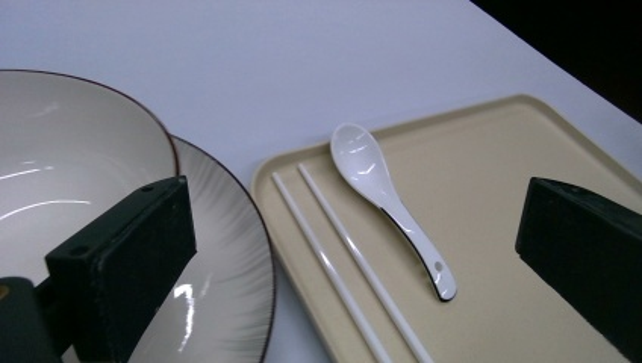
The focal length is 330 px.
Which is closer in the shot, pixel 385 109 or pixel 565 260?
pixel 565 260

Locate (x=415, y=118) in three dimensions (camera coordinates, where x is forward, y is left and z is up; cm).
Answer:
(28.6, -8.4, 5.4)

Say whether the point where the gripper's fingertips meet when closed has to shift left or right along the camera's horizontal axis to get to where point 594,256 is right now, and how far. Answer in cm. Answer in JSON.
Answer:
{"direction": "right", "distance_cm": 4.7}

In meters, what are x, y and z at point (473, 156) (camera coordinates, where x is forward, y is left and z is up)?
(0.296, -0.139, 0.022)

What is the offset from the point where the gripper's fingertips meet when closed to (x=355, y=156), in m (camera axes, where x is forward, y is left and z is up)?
(0.118, -0.014, 0.024)

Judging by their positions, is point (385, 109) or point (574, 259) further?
point (385, 109)

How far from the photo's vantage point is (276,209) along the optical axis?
0.675 feet

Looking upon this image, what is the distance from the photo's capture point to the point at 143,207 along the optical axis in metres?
0.071

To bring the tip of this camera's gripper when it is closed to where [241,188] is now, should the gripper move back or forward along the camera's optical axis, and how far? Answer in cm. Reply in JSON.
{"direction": "forward", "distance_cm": 6.3}

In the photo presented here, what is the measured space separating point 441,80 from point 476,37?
179 millimetres

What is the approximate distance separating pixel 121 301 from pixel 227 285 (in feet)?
0.356

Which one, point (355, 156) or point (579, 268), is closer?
point (579, 268)

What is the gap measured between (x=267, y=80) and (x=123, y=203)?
0.230 metres

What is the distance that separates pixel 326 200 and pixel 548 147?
0.907 feet

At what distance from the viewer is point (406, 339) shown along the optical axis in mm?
176

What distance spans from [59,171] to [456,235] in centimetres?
24.6

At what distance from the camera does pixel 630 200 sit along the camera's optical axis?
32.7 cm

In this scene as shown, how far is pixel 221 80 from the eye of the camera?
0.268 m

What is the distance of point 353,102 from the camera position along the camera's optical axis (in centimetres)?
30.2

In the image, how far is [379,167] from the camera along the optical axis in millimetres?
235

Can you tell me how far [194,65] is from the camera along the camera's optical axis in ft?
0.886

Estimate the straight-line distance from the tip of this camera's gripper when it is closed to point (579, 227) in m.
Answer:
0.062

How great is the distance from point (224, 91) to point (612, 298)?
0.257 m

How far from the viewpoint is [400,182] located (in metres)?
0.247

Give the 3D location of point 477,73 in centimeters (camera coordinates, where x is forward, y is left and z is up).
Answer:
(41.6, -20.2, 13.7)

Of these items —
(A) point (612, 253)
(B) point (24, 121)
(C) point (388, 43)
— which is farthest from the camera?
(C) point (388, 43)

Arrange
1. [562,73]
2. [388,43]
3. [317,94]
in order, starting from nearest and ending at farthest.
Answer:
1. [317,94]
2. [388,43]
3. [562,73]
